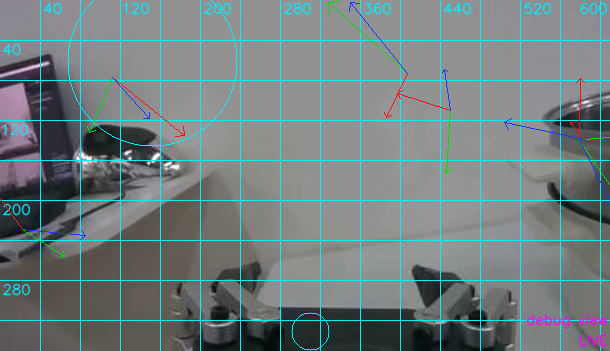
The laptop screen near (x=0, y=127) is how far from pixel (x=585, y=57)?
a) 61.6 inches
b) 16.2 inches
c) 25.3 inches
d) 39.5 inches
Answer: d
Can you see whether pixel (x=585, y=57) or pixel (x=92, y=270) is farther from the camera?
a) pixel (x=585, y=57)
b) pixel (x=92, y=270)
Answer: b
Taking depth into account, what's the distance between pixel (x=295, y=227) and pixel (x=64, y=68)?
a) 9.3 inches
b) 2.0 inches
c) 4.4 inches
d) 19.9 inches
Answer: d
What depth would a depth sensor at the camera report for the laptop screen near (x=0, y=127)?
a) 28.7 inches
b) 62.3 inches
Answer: a
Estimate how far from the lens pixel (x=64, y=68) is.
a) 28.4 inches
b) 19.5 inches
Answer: a
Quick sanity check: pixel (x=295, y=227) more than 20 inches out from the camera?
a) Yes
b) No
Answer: a
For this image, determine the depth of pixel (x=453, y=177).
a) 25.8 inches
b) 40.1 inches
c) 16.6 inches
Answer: a
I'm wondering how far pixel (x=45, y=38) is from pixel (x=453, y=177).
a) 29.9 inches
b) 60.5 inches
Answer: a
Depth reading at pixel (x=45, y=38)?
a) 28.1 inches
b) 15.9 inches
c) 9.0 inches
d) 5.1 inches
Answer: a
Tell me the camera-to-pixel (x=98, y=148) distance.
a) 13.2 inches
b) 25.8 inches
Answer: b
